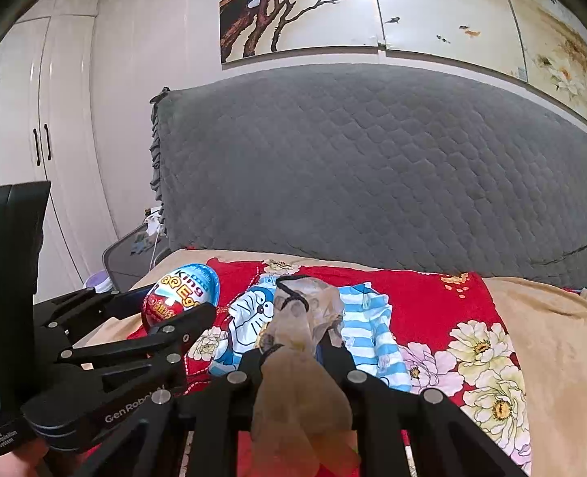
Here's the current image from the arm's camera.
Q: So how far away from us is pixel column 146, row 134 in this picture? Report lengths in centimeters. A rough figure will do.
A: From the viewpoint of this photo, pixel column 146, row 134 is 107 centimeters away.
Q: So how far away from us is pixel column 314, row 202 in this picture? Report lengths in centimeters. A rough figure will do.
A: From the viewpoint of this photo, pixel column 314, row 202 is 72 centimeters away.
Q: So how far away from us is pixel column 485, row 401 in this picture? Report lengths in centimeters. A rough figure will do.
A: From the viewpoint of this photo, pixel column 485, row 401 is 25 centimeters away.
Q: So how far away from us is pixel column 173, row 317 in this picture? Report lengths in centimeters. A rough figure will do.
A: From the viewpoint of this photo, pixel column 173, row 317 is 13 centimeters away.
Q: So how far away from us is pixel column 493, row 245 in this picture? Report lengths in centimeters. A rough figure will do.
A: From the viewpoint of this photo, pixel column 493, row 245 is 59 centimeters away.
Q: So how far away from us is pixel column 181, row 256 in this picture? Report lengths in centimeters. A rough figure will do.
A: From the viewpoint of this photo, pixel column 181, row 256 is 82 centimeters away.
